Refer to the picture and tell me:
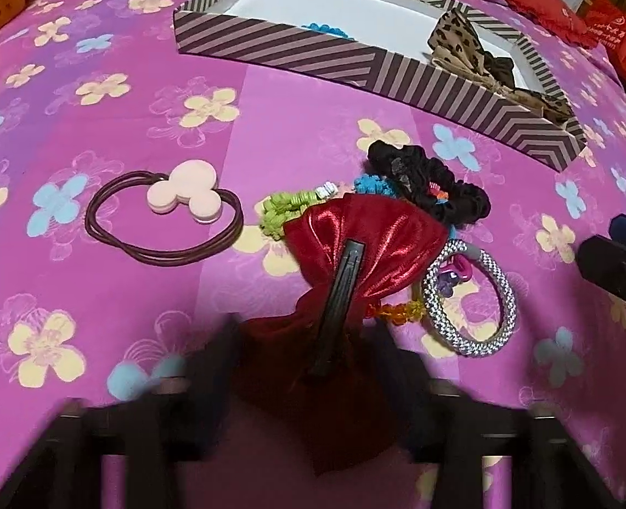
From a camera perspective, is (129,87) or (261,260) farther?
(129,87)

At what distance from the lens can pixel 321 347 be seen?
11.2cm

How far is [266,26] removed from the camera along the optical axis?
0.181 m

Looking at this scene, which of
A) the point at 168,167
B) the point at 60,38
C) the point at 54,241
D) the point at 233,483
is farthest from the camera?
the point at 60,38

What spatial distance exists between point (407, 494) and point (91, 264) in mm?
166

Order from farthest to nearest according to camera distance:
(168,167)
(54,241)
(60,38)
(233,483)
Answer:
(60,38)
(168,167)
(54,241)
(233,483)

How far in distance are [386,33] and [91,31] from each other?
0.289m

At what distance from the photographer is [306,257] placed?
135 mm

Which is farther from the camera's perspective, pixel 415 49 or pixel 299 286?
pixel 415 49

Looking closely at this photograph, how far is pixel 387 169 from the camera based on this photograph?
0.500 feet

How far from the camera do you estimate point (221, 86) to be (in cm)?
19.6

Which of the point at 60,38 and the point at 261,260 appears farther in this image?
the point at 60,38

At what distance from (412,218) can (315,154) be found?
0.072 meters

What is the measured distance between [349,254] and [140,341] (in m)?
0.089

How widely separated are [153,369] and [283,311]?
0.058 metres

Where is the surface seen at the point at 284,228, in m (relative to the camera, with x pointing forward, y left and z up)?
(0.142, 0.012, 0.011)

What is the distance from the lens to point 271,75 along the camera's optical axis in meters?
0.208

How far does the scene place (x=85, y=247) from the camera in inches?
5.18

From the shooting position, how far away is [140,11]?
242 millimetres

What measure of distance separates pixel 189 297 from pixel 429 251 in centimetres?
10.0

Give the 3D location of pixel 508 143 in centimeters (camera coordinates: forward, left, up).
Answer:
(21.5, -14.8, 8.2)

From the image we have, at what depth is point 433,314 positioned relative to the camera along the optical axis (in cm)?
13.2

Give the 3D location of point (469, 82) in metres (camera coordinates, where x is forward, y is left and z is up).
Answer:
(0.183, -0.103, 0.110)
